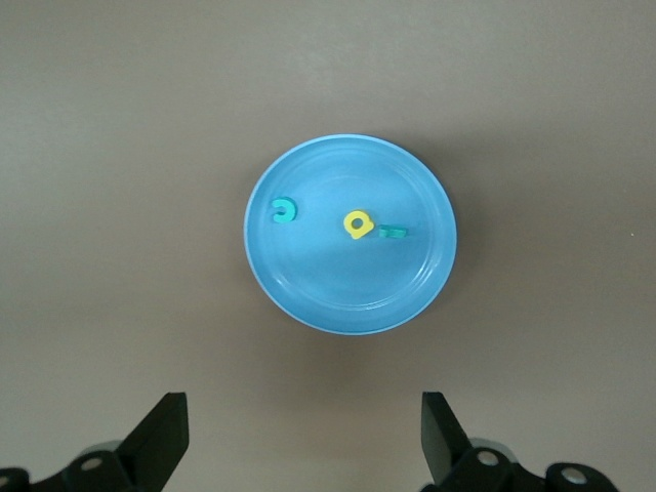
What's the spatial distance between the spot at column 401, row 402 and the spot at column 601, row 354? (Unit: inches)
8.5 in.
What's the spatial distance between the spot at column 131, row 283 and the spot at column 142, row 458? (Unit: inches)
14.6 in.
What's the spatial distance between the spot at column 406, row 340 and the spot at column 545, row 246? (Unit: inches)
6.6 in.
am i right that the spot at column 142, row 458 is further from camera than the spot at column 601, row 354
No.
